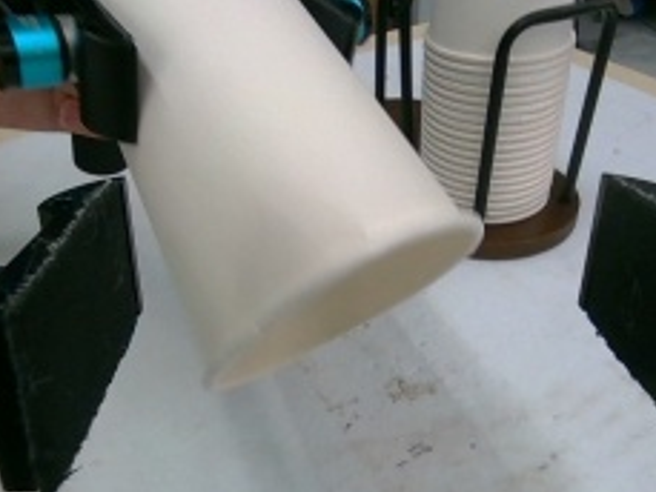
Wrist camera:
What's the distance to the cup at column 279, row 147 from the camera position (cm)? 11.9 cm.
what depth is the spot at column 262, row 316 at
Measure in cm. 11.3 cm.
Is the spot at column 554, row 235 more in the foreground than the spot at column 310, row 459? No.
